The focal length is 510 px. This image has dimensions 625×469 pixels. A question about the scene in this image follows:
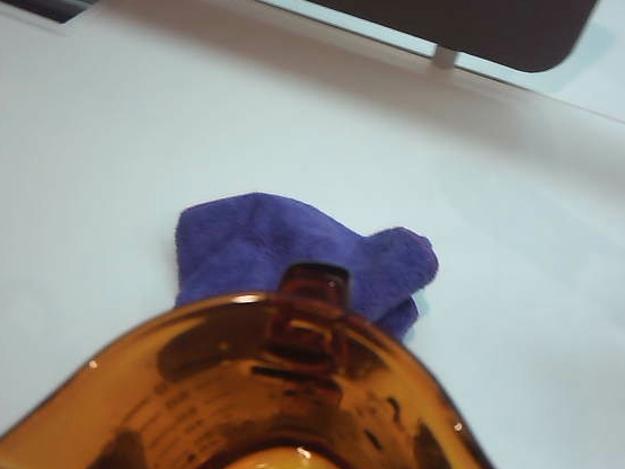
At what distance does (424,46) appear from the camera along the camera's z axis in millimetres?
514

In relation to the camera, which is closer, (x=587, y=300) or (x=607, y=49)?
(x=587, y=300)

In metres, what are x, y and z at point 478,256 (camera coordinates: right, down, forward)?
(0.114, 0.015, 0.348)

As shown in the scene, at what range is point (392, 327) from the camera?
0.264 metres

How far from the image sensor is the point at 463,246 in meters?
0.352

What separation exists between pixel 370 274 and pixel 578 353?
147 mm

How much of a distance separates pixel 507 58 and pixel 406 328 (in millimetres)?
307

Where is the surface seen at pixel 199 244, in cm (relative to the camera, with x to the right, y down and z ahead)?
(-6.5, 0.6, 29.8)

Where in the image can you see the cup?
(274,415)

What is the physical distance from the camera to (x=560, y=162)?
42.3cm

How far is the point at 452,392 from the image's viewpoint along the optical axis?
0.282 metres

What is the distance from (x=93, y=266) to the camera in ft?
1.016

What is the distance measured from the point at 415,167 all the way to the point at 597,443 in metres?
0.220

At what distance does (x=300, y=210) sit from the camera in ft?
1.010

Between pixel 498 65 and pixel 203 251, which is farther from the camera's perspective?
pixel 498 65

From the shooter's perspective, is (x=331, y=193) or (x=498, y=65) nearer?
(x=331, y=193)

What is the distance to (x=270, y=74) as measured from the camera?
457 mm

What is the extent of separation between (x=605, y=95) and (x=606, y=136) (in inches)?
2.74
